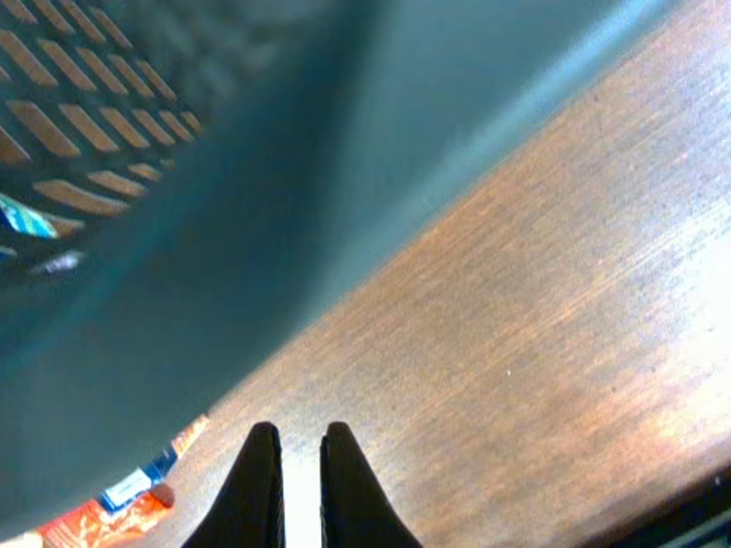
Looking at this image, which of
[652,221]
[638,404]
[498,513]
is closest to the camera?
[652,221]

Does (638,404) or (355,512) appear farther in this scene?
(638,404)

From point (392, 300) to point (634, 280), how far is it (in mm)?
147

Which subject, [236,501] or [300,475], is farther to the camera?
[300,475]

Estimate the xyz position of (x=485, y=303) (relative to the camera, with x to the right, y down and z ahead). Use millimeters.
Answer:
(75, 19, 322)

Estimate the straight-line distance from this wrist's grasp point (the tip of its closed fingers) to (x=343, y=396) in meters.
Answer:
0.25

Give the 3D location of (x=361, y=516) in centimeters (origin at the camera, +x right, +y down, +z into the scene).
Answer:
(-0.1, 3.0, 6.0)

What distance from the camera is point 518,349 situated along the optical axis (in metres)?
0.33

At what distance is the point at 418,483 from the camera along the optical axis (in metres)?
0.35

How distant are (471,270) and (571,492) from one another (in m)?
0.17

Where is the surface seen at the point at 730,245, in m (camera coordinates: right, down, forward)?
(0.213, -0.017, 0.307)

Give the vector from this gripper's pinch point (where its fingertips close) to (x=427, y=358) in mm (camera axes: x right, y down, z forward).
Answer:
(49, 22, 237)

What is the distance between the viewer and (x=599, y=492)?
346 millimetres

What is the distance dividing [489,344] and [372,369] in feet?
0.26

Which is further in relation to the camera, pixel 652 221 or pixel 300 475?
pixel 300 475

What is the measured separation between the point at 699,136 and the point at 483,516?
27.8 cm

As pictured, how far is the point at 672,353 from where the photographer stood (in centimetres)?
32.3

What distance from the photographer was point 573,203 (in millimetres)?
306

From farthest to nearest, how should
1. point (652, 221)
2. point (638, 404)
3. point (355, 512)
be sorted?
point (638, 404)
point (652, 221)
point (355, 512)

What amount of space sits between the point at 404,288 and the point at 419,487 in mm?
146

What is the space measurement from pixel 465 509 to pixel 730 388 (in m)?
0.18

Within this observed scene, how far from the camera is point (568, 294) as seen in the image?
0.32 metres

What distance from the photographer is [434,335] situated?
328mm

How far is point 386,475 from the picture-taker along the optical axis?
35.3cm

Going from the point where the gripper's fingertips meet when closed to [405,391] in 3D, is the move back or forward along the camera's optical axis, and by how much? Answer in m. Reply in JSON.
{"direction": "forward", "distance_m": 0.243}

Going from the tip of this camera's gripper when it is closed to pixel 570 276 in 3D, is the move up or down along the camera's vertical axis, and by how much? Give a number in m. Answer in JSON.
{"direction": "up", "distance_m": 0.032}

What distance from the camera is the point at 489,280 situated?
12.55 inches
